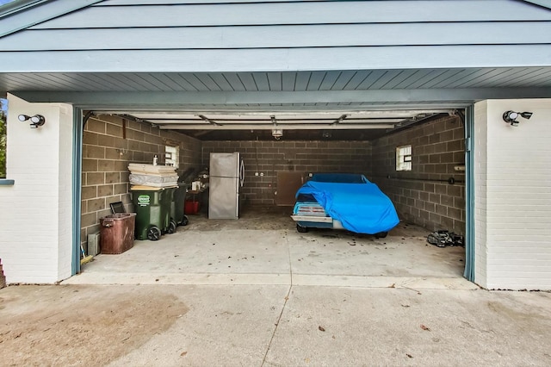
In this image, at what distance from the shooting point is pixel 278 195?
8703 millimetres

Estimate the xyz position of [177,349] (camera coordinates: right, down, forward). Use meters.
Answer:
(-0.72, 1.23, 1.71)

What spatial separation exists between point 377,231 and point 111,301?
394cm

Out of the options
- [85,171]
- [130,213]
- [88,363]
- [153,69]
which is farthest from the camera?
[130,213]

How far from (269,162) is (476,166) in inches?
255

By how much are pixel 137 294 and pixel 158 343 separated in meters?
0.92

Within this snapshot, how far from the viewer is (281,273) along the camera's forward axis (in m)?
2.98

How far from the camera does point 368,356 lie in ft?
5.42

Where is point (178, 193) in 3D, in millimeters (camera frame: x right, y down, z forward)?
(-2280, 233, 5449)

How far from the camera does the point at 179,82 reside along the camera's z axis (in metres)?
2.34

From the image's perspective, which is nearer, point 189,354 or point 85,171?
point 189,354

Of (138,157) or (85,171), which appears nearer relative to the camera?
(85,171)

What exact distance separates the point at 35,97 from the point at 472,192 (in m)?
5.24

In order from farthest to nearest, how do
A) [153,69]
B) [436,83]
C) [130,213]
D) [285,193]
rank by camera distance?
1. [285,193]
2. [130,213]
3. [436,83]
4. [153,69]

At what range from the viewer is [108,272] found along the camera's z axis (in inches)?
117

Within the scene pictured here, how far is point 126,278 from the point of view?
282 cm

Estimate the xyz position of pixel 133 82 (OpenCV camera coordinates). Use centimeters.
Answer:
(-144, -102, 234)

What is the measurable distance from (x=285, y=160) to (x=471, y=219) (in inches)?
248

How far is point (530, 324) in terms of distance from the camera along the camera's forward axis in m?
2.02

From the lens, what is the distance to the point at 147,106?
2.83 m

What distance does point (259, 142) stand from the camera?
8609 millimetres

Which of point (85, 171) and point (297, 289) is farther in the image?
point (85, 171)

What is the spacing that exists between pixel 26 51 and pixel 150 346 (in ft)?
8.98
